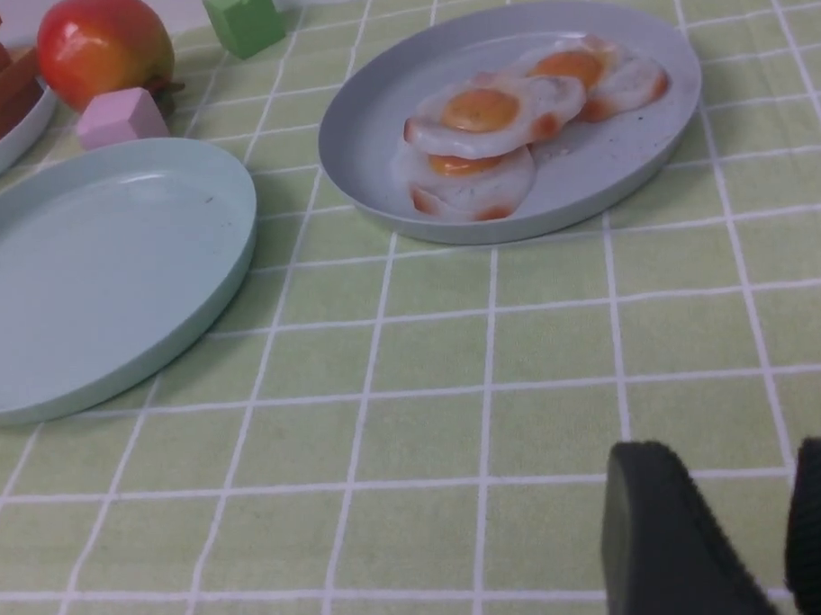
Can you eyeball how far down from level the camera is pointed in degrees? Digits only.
43
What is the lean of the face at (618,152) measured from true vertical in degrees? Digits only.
89
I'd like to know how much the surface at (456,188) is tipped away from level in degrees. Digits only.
3
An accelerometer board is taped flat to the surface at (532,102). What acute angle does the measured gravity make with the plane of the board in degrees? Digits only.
83
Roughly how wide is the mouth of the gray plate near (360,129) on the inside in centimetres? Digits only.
18.0
